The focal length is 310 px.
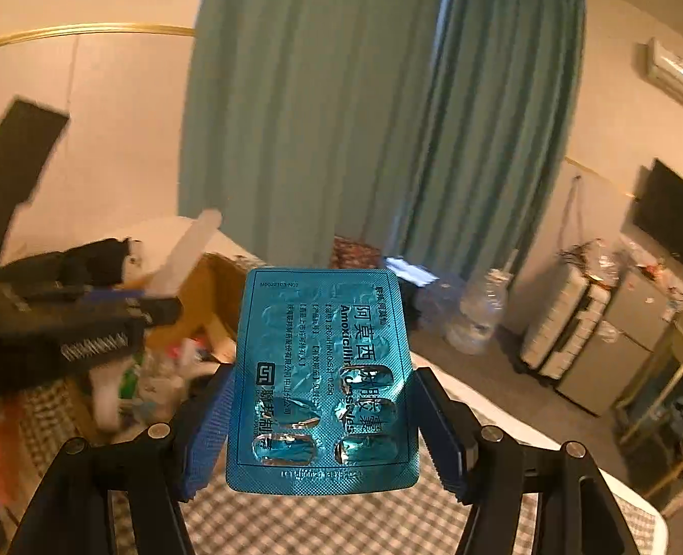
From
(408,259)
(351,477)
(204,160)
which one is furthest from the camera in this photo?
(408,259)

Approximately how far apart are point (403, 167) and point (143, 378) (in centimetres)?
195.0

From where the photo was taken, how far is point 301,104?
1.03 m

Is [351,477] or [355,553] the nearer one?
[351,477]

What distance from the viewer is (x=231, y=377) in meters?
0.10

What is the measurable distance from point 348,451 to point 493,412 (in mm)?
451

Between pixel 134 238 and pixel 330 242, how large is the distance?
1.04 m

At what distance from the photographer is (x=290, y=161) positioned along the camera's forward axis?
3.713 ft

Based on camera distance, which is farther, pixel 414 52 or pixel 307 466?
pixel 414 52

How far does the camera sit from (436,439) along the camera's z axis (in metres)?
0.08

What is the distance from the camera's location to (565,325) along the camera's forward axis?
1282mm

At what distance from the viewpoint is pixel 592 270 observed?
1.17 m

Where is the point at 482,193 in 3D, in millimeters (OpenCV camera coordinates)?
(910, -543, 1816)

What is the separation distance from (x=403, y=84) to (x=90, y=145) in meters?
1.62

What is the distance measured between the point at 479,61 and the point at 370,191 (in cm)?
120.0

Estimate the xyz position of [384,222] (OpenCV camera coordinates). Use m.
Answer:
(0.289, -0.372, 2.072)

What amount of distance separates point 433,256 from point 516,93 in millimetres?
1289

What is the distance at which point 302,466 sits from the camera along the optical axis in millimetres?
89

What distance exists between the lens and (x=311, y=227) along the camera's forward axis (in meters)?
1.42

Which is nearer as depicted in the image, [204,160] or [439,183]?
[204,160]

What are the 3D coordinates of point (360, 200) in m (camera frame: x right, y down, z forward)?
(0.114, -0.444, 1.754)

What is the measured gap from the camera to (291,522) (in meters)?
0.26

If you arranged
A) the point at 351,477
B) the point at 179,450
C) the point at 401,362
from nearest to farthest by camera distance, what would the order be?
the point at 179,450, the point at 351,477, the point at 401,362
